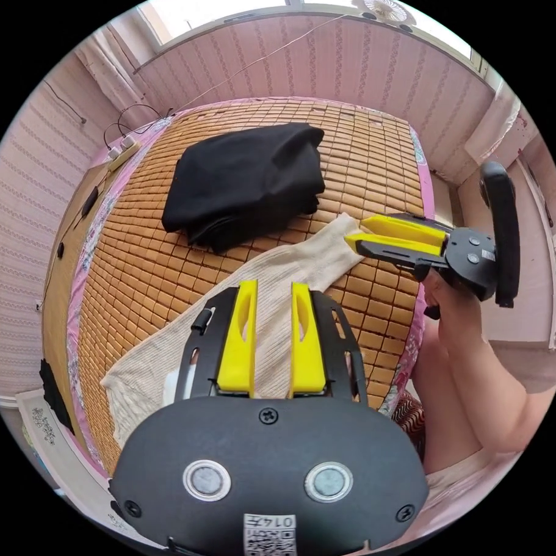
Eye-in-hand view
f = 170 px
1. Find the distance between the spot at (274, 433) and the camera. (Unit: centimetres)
Approximately 4.0 centimetres.
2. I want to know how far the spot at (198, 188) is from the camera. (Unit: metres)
Approximately 0.309 metres.
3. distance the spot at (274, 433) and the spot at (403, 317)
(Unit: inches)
Approximately 12.4 inches.
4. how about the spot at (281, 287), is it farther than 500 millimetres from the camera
No.
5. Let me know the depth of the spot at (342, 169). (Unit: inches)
Approximately 12.9 inches.
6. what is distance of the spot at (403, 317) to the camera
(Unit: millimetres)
Approximately 256 millimetres.
